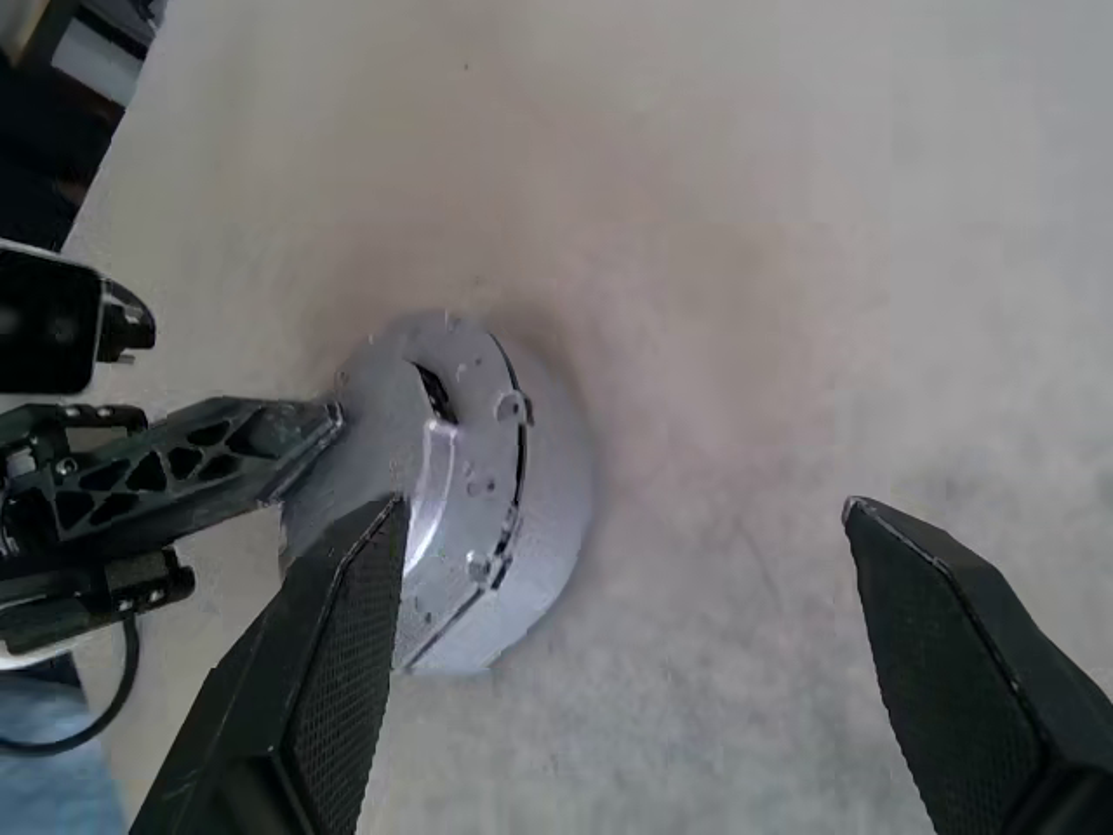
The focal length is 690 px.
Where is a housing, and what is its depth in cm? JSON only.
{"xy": [531, 548], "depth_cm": 16.0}
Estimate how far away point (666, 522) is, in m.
0.164
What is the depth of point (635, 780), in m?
0.150
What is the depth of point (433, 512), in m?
0.153
